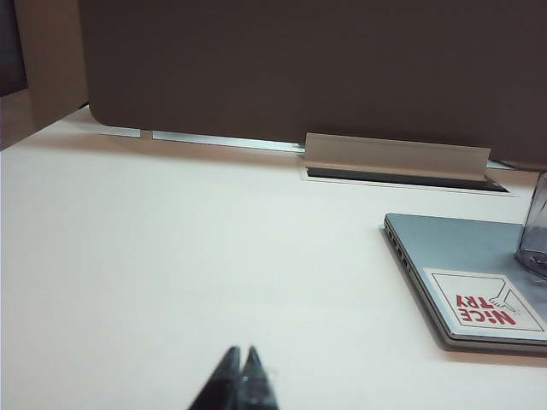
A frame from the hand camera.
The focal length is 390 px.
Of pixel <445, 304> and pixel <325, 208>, pixel <325, 208> is lower.
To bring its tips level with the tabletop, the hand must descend 172 millimetres.
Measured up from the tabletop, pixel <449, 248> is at 21 millimetres.
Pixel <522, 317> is 20 millimetres above the tabletop.
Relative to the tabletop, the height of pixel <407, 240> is 22 millimetres.
